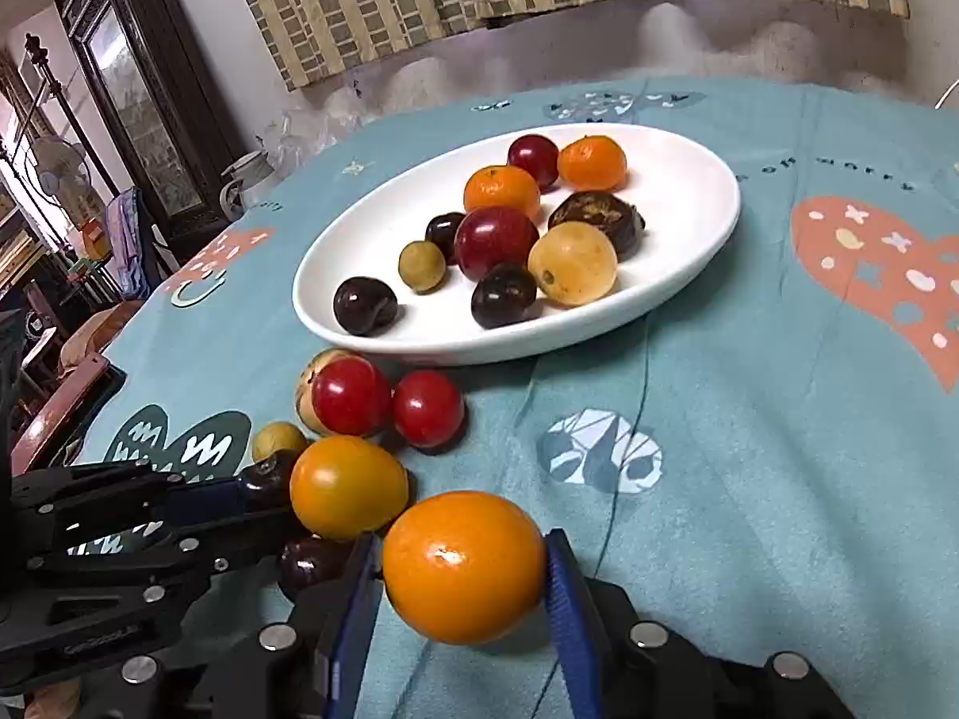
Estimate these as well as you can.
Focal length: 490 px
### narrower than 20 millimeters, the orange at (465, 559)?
Nope

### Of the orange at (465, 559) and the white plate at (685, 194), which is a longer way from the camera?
The white plate is more distant.

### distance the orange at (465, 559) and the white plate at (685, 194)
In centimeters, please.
approx 24.0 centimeters

